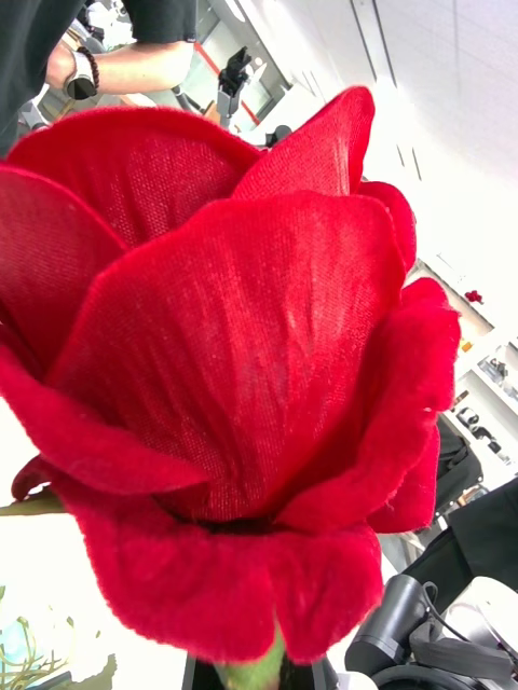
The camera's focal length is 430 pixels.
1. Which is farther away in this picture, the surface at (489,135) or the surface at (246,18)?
surface at (246,18)
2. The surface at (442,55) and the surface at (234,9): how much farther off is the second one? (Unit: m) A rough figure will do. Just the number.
1.6
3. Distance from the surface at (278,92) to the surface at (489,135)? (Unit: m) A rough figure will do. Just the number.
2.8
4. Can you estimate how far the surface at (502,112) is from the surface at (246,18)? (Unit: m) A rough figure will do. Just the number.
3.2
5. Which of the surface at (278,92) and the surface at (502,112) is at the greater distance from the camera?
surface at (278,92)
